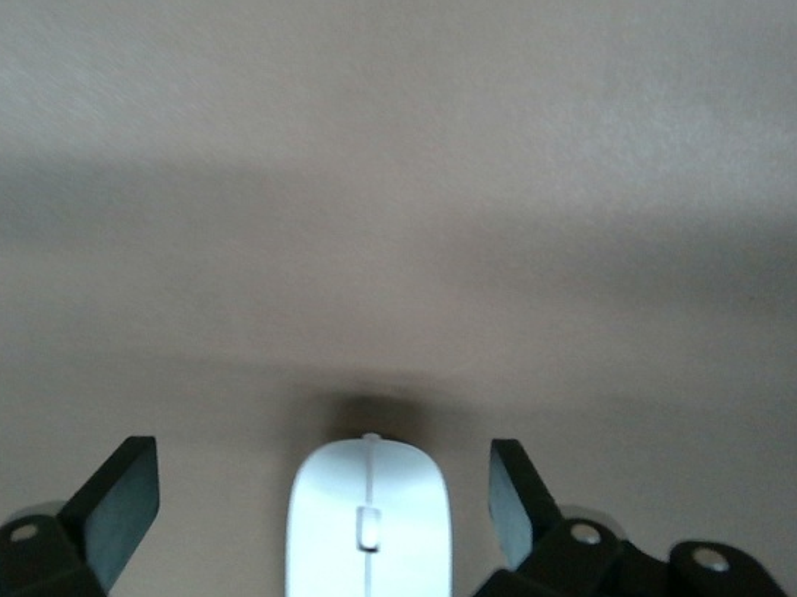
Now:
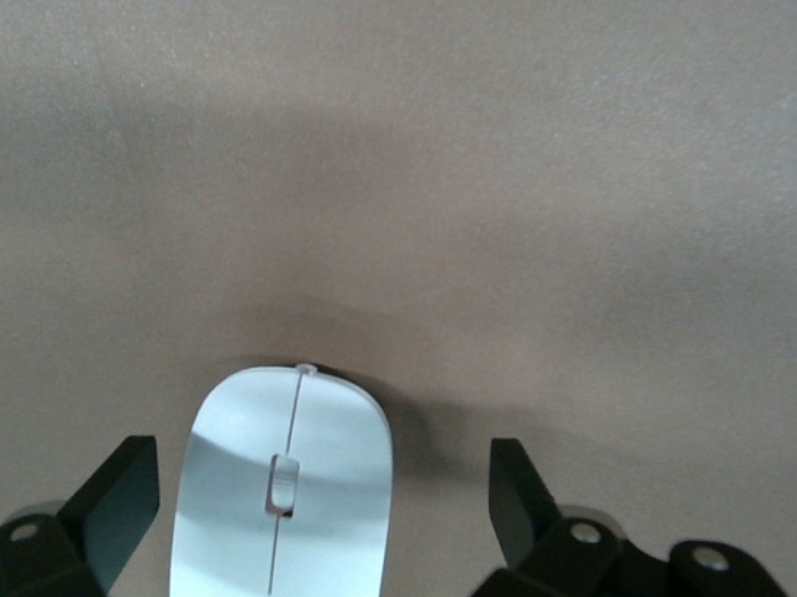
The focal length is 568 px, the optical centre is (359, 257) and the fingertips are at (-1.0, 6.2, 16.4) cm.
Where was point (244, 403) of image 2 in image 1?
[329, 470]
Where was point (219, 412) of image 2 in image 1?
[311, 479]
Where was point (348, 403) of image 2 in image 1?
[409, 460]
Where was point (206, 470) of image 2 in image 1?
[308, 525]
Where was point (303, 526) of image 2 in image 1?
[386, 559]
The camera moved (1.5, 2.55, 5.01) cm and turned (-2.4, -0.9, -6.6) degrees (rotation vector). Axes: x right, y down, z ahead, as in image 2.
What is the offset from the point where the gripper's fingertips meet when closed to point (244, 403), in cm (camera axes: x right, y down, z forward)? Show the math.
Match in image 1: (329, 470)
Lens distortion: small
Corrected for the turn = (329, 470) rotated by (2.4, 0.9, 6.6) degrees = (316, 439)
Shift in x = 316 - 244 = 72 px
Pixels from centre = 316 - 359 = -43 px
Depth = (focal length * move right - pixels from centre * move ahead) / shift = (568 * 1.5 - (-43) * 5.01) / 72 = (852 - (-215.43)) / 72 = 1067.43 / 72 = 14.8 cm
Right of the camera = (x - centre x) * depth / focal length = (244 - 359) * 14.8 / 568 = -3.0 cm
Down from the camera = (y - centre y) * depth / focal length = (403 - 257) * 14.8 / 568 = 3.8 cm
From the fingertips = (right, down, depth) - fingertips = (-3.0, 3.8, 14.8) - (-1.0, 6.2, 16.4) = (-2.0, -2.4, -1.6) cm
Would the fingertips close on that exact spot? no
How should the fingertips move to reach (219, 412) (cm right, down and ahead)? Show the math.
Match in image 1: (311, 479)
Lens distortion: small
Corrected for the turn = (311, 479) rotated by (2.4, 0.9, 6.6) degrees = (297, 445)
Shift in x = 297 - 219 = 78 px
Pixels from centre = 297 - 359 = -62 px
Depth = (focal length * move right - pixels from centre * move ahead) / shift = (568 * 1.5 - (-62) * 5.01) / 78 = (852 - (-310.62)) / 78 = 1162.62 / 78 = 14.9 cm
Right of the camera = (x - centre x) * depth / focal length = (219 - 359) * 14.9 / 568 = -3.7 cm
Down from the camera = (y - centre y) * depth / focal length = (412 - 257) * 14.9 / 568 = 4.1 cm
From the fingertips = (right, down, depth) - fingertips = (-3.7, 4.1, 14.9) - (-1.0, 6.2, 16.4) = (-2.7, -2.1, -1.5) cm
Would the fingertips close on that exact spot? no
